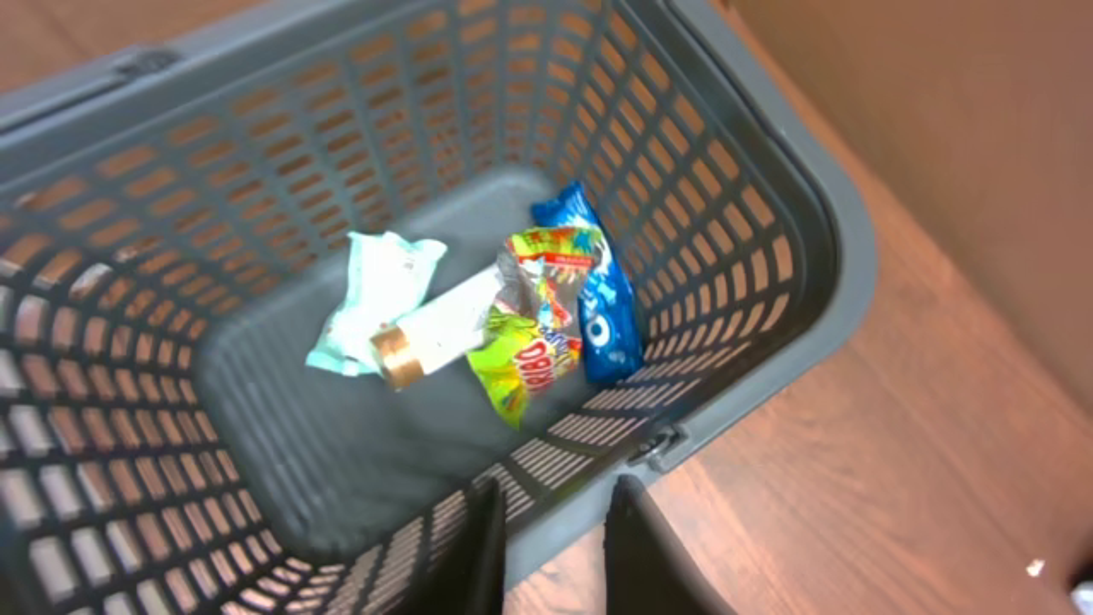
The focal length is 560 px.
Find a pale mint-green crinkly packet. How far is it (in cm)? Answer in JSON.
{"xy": [393, 263], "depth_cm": 46.7}
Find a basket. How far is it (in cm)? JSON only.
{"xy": [229, 480], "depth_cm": 41.0}
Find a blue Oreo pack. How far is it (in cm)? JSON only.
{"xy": [608, 323], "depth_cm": 47.7}
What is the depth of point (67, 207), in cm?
28.5
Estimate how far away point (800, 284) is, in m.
0.30
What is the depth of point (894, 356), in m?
0.57
